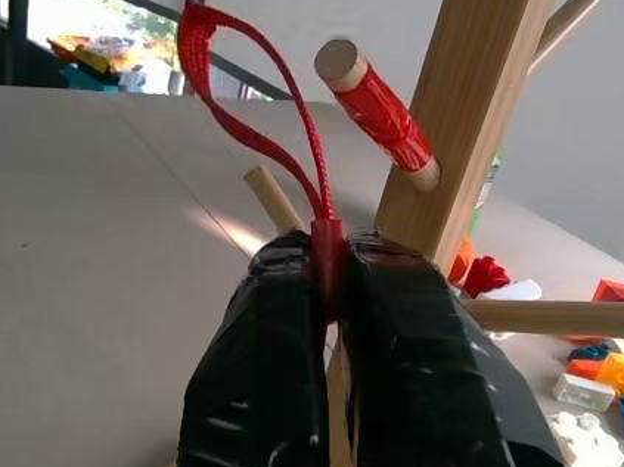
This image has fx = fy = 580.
Distance from camera to the wooden tree stand at 494,41: does it exceed 8 cm?

yes

The spot at pixel 509,12 — depth, in cm? Roughly is fine. Tell me briefly.

Looks like 15 cm.

Measure how far the spot at pixel 129,136 and the wooden tree stand at 494,41 are from each other. Answer in cm. Roughly is fine. Tell me briefly.

About 48 cm apart.

When you look at this picture and think about how far things are from the camera, which would you say is nearer, the spot at pixel 129,136 or the spot at pixel 472,332? Answer in a sentence.

I'd say the spot at pixel 472,332.

Could you check if the spot at pixel 22,336 is closer to the camera than 23 cm?

no

Checking: how far is the spot at pixel 472,270 from my camera right now, in cm? Roughly is fine. Answer in a sentence.

That's 46 cm.

